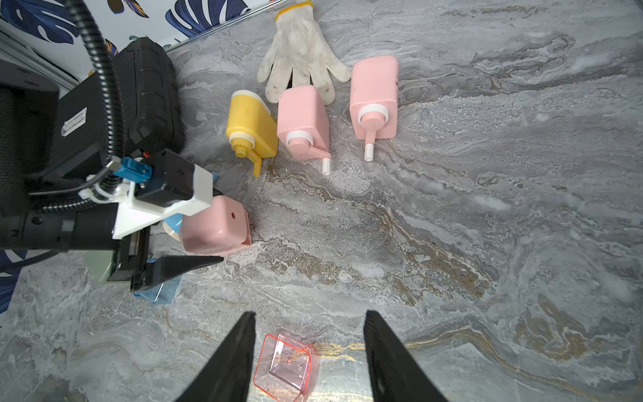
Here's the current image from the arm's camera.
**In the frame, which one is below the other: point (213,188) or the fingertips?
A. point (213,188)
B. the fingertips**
B

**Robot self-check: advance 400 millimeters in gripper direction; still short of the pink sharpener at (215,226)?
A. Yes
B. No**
B

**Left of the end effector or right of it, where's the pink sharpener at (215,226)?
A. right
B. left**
B

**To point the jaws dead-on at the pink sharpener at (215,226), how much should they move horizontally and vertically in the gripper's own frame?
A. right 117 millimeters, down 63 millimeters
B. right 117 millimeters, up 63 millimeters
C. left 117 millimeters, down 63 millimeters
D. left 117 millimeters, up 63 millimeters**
C

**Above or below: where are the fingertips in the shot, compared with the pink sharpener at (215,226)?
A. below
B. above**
A

